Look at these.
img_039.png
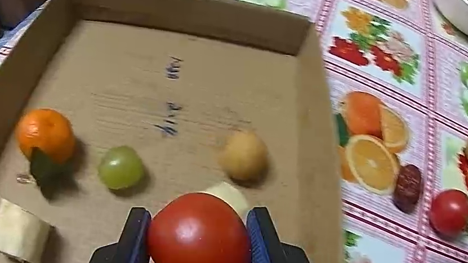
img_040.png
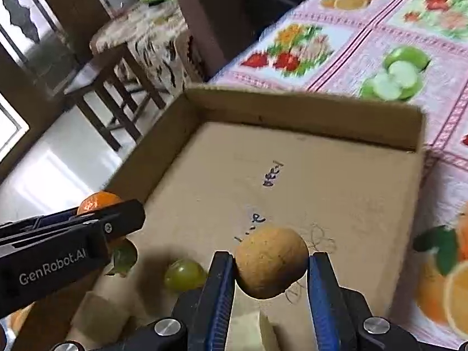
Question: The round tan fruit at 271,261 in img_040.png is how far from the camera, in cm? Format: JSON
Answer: {"result_cm": 11.7}

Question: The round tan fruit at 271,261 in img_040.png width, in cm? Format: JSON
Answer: {"result_cm": 2.9}

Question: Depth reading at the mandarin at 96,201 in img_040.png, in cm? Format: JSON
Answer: {"result_cm": 19.0}

